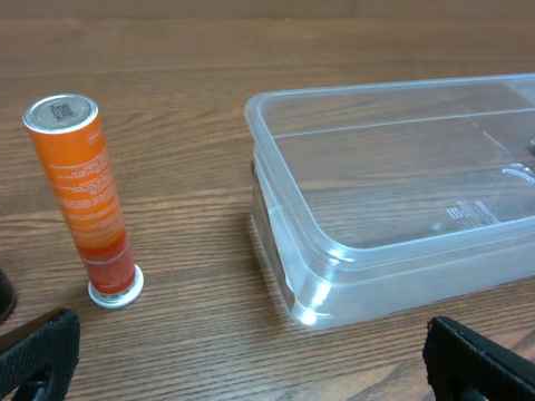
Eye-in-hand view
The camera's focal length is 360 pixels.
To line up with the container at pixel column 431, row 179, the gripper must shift right.
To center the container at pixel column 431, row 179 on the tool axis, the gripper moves 171mm to the right and 60mm down.
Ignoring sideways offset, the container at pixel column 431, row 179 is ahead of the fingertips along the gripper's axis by 247mm.
